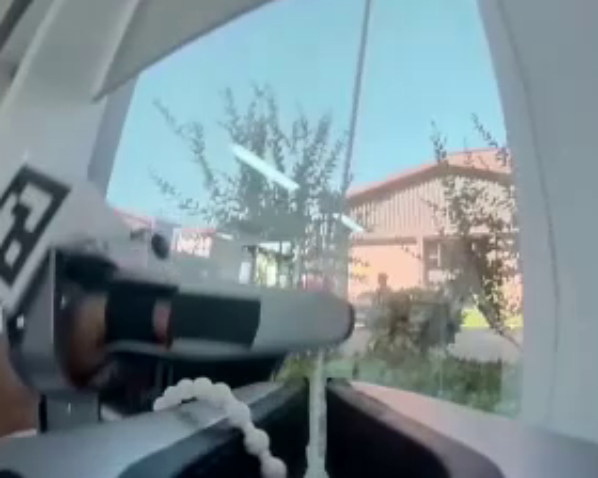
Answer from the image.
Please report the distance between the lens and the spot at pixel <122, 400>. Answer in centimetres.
14.4 centimetres.
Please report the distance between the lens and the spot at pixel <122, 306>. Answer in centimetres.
12.7 centimetres.
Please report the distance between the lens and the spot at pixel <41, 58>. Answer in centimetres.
52.8 centimetres.
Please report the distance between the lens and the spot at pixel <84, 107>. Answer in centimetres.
62.0 centimetres.
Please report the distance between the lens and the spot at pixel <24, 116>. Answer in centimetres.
51.6 centimetres.
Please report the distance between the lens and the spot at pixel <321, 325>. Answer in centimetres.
13.2 centimetres.
